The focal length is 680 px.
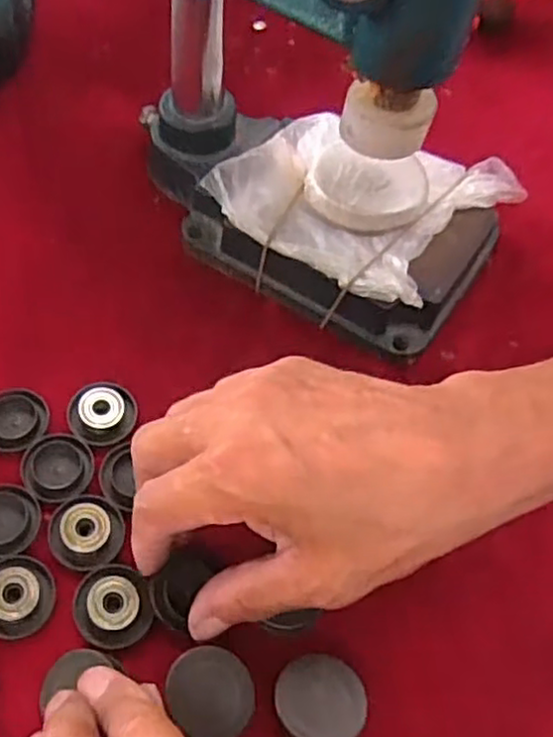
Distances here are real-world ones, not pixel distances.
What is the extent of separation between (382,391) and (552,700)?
0.141m

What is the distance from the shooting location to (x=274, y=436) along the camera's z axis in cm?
23.0

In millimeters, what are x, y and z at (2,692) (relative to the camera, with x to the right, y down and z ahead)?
(-108, 128, 253)

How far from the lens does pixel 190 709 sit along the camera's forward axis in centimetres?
25.4

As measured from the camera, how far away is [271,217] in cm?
36.2

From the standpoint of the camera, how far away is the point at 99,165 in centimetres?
43.1

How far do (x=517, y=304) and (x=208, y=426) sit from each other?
22.0cm

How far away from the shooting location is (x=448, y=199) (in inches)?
14.99

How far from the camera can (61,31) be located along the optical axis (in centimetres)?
47.2

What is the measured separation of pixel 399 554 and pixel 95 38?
0.418m

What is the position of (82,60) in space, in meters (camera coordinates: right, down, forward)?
(-0.138, -0.216, 0.463)

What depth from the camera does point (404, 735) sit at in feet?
0.910

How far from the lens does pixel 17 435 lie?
306mm

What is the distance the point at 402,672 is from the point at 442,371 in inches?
5.71

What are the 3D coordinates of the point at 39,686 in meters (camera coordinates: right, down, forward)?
(-0.094, 0.125, 0.254)

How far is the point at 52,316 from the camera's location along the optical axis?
1.185 feet

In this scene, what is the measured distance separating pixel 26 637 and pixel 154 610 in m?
0.053

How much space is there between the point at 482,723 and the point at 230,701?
9.9 cm
